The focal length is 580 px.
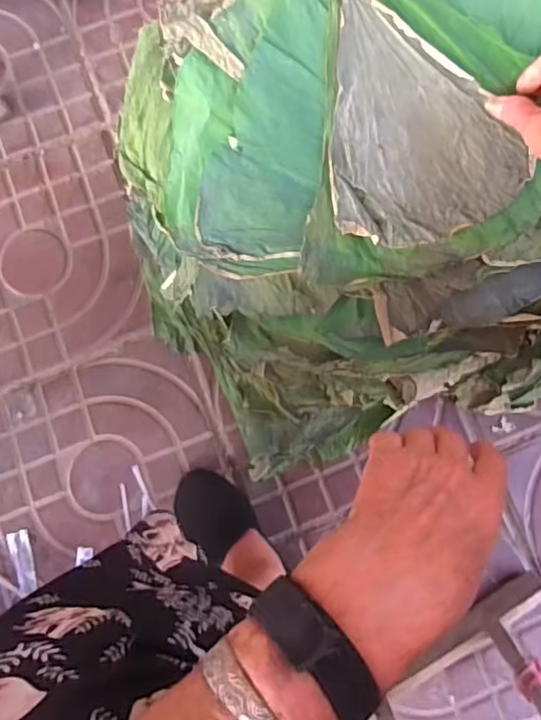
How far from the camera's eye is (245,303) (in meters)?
0.531

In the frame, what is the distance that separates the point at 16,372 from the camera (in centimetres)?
82.3

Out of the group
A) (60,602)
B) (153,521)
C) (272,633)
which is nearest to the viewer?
(272,633)

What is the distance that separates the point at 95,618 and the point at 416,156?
1.377 ft

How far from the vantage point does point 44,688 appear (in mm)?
306

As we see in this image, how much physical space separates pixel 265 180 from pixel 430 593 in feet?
1.209

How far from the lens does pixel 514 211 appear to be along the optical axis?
19.27 inches

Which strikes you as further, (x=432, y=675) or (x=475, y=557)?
(x=432, y=675)

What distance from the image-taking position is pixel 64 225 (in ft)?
2.727

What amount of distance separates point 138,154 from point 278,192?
6.21 inches

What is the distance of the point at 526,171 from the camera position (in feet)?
1.577

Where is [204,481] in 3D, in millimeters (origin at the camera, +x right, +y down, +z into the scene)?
(-76, 150, 773)

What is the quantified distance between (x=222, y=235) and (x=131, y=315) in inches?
12.64

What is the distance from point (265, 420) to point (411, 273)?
0.314 m

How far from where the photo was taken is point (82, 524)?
78.3 centimetres

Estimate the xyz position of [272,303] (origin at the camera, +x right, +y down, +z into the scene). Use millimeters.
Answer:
(6, -54, 528)

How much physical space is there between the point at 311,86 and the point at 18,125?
54.5 cm

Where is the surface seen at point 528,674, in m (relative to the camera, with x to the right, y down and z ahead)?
(0.281, 0.333, 0.622)

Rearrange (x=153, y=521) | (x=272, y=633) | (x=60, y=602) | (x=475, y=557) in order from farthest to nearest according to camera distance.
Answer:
(x=153, y=521), (x=60, y=602), (x=475, y=557), (x=272, y=633)

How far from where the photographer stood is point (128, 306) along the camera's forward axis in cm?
80.6

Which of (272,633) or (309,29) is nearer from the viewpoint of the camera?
(272,633)

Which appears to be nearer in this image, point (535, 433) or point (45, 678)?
point (45, 678)

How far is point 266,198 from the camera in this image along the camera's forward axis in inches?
19.92
